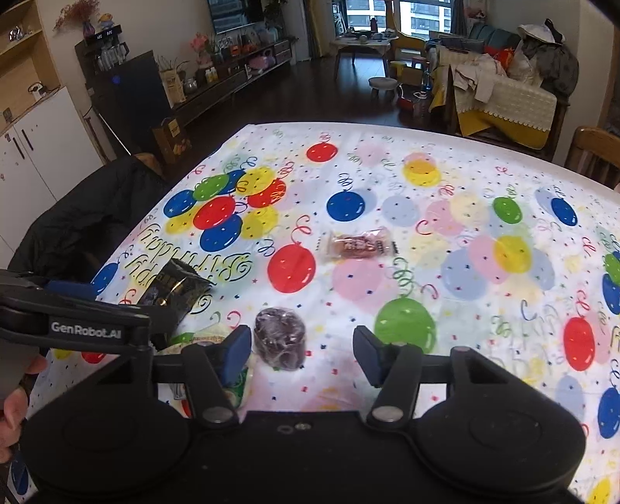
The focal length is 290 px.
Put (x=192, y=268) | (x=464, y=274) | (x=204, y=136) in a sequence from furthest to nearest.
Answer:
(x=204, y=136), (x=192, y=268), (x=464, y=274)

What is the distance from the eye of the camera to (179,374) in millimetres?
79

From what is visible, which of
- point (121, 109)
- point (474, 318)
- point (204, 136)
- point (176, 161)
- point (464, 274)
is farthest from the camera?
point (204, 136)

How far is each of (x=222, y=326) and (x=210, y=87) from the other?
2678 millimetres

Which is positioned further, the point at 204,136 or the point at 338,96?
the point at 338,96

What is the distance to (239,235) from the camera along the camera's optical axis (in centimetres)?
26.8

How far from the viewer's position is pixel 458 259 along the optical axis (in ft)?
0.72

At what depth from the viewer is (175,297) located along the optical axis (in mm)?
202

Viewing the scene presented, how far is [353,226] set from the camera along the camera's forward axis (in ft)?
0.85

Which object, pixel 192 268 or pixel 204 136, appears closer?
pixel 192 268

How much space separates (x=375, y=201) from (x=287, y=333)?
6.60 inches

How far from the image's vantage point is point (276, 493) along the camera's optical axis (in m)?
0.04

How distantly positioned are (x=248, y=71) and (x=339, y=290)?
329.4cm

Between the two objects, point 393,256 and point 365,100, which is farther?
point 365,100

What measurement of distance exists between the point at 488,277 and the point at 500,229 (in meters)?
0.07

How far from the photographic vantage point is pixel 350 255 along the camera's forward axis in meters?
0.23

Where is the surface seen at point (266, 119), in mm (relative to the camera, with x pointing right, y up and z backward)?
(-320, 1199, -2164)

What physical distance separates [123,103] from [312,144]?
1.84m

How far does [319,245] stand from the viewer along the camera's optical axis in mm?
247

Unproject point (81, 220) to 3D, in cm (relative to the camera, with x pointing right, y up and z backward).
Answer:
(-34.9, 6.8, -34.9)

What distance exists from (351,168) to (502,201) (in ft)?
0.58

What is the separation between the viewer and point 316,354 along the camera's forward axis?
0.615 feet

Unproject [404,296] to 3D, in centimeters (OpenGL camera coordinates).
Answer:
(7.4, -2.4, -20.7)
